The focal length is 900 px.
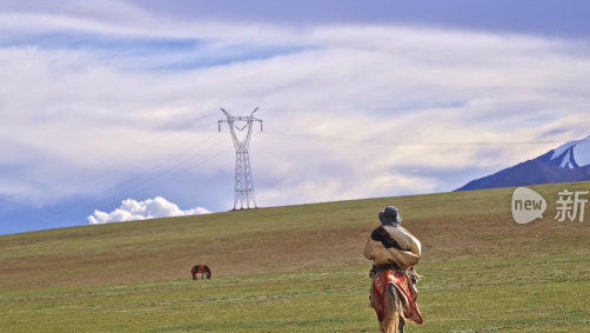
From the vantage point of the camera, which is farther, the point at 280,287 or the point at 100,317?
the point at 280,287

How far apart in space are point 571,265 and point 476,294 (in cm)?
1768

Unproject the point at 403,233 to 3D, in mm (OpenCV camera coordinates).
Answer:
(2346, 1447, 19329)

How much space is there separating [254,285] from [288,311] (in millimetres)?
21882

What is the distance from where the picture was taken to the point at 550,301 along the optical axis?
30.5 meters

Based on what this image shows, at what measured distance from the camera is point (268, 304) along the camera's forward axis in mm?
40469

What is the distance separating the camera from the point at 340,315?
31434mm

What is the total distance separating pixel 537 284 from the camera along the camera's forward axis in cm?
3985

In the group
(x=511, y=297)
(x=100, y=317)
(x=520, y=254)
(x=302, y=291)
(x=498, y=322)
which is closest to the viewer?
(x=498, y=322)

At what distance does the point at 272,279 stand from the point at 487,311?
110 ft

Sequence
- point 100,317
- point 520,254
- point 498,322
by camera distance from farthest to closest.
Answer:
point 520,254 → point 100,317 → point 498,322

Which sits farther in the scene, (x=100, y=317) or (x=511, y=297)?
(x=100, y=317)

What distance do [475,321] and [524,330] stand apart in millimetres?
3361

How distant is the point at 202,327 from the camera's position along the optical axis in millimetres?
31423

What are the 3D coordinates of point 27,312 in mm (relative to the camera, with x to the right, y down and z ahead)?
(-14104, 7691, 47234)

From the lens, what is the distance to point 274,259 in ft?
260

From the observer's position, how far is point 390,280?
62.7 feet

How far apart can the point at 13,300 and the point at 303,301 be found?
26.9 m

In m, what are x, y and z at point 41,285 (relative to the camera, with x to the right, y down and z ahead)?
(-21.40, 10.04, 75.75)

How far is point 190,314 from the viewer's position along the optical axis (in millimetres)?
37834

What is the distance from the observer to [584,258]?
5825 centimetres

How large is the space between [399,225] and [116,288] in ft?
150

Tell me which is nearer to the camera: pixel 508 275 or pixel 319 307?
pixel 319 307
